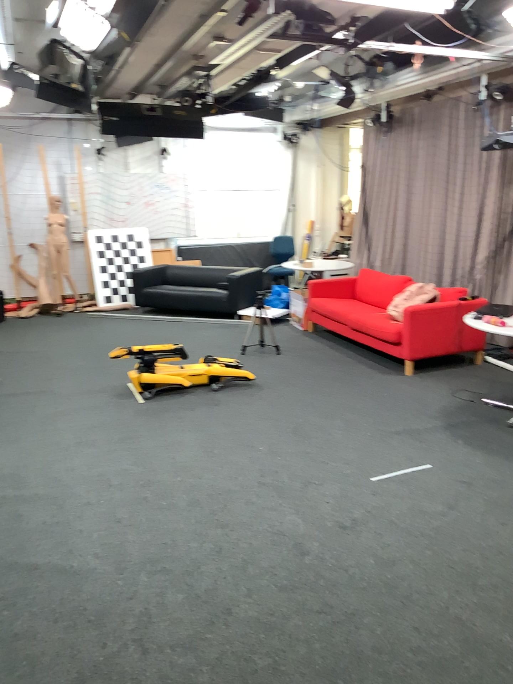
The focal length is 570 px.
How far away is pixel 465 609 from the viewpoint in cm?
229

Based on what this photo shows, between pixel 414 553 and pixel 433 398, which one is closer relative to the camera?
pixel 414 553

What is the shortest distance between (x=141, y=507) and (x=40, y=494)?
626 millimetres

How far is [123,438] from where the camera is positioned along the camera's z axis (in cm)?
395

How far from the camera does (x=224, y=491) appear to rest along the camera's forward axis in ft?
10.6

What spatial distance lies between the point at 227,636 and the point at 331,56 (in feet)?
14.7

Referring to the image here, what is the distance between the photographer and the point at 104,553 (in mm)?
2670

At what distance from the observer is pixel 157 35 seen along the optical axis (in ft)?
14.6

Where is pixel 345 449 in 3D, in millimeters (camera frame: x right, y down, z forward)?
(592, 759, 3766)

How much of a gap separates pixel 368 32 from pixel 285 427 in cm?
290

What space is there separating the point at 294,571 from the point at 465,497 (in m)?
1.17

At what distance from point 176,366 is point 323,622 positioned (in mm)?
3018

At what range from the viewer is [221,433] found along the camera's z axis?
4039mm

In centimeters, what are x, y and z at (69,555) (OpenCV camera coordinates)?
(-87, 103, 265)

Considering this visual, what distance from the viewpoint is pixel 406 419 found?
4.25 meters

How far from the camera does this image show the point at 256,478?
11.1 ft

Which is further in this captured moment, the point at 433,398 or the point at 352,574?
the point at 433,398

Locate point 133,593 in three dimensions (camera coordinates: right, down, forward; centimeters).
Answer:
(-51, 109, 240)

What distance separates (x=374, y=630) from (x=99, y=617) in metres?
1.08

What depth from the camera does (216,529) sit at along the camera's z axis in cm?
285
